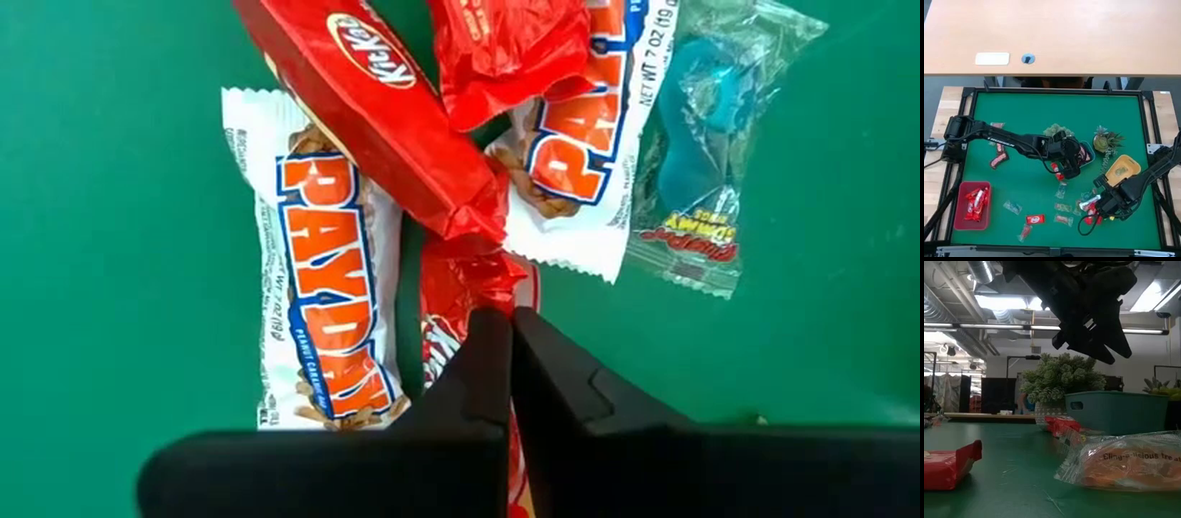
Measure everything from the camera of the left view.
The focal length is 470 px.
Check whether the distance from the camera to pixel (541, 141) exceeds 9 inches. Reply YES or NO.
NO
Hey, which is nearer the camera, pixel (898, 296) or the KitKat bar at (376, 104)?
the KitKat bar at (376, 104)
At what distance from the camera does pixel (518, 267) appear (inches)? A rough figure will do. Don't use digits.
four inches
